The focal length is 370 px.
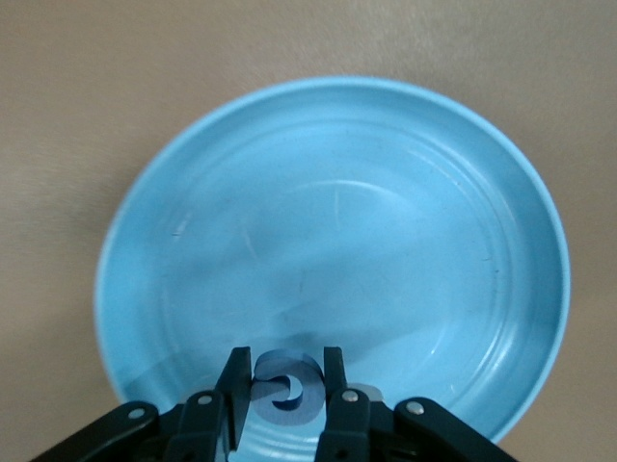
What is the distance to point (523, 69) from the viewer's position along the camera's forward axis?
0.157m

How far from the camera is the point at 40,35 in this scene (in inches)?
5.74

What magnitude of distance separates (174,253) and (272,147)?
62 mm

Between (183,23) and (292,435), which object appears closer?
(183,23)

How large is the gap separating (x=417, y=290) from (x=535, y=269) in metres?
0.050

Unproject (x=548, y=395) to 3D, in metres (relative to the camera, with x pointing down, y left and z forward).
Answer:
(0.088, -0.129, 0.200)

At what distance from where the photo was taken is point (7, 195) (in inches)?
6.33

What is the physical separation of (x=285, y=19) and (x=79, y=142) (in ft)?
0.329

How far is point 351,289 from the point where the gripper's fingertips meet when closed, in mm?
46

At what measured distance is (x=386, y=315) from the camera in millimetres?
176

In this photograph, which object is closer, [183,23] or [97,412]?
[183,23]

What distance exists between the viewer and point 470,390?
18.2 centimetres

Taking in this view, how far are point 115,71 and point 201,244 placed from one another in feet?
0.259

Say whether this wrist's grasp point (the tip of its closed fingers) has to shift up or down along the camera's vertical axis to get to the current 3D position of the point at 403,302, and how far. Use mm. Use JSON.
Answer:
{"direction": "up", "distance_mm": 27}

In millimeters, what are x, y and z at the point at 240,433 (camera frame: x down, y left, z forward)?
(72, 25, 133)

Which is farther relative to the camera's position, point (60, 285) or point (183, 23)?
point (60, 285)

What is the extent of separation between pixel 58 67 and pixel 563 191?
0.225m

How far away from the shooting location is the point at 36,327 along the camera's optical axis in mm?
177

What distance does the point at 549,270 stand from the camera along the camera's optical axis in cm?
15.6

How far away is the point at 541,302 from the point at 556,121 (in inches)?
3.15

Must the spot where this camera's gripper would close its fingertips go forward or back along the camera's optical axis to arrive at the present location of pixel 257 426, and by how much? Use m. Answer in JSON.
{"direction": "forward", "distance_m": 0.023}

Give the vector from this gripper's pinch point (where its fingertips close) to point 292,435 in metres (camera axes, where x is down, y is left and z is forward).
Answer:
(0.044, -0.002, 0.026)

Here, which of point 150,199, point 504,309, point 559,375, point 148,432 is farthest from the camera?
point 559,375

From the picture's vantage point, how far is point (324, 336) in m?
0.178

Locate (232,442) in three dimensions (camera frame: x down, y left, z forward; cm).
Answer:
(7.1, 2.6, 12.5)

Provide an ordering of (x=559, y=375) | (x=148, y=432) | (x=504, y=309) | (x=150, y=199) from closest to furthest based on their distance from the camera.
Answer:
1. (x=148, y=432)
2. (x=150, y=199)
3. (x=504, y=309)
4. (x=559, y=375)

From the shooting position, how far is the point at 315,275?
0.171m
